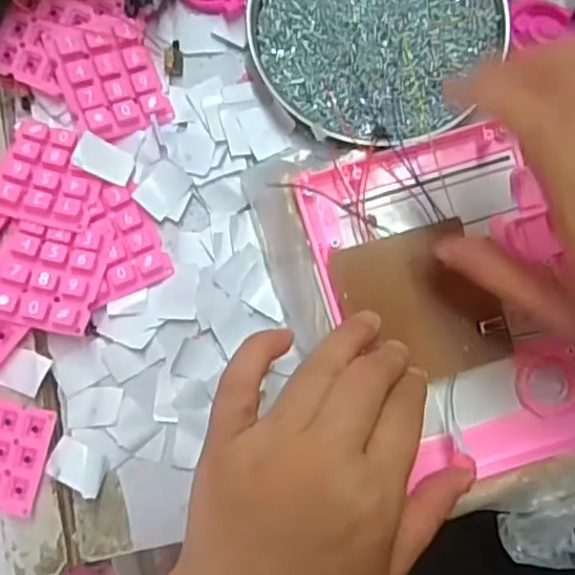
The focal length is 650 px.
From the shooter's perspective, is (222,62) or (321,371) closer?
(321,371)

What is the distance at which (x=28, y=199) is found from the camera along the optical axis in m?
0.331

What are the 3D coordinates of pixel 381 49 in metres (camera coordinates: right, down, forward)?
(0.051, -0.130, 0.344)

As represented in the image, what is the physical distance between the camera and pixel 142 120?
35.6cm

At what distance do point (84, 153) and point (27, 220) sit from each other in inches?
1.77

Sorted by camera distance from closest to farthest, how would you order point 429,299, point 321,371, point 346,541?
1. point 346,541
2. point 321,371
3. point 429,299

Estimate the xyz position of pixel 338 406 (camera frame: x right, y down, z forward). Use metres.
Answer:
(0.020, 0.046, 0.251)

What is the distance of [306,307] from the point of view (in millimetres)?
324

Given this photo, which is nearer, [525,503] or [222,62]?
[525,503]

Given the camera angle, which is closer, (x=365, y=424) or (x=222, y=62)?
(x=365, y=424)

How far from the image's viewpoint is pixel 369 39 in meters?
0.344

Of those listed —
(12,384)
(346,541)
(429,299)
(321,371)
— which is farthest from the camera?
(12,384)

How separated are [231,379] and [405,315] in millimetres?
96

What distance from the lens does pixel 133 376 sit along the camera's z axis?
1.152ft

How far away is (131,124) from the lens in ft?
1.162

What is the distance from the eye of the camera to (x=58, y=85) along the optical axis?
345mm

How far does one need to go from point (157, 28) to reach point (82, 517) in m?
0.267

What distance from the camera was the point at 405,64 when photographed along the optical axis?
0.343 meters

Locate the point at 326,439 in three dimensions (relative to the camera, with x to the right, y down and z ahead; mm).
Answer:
(15, 57, 244)

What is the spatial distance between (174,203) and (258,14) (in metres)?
0.113

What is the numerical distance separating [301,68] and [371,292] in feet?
0.435

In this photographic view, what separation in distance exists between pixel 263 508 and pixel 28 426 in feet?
0.493

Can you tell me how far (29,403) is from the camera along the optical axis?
13.24 inches
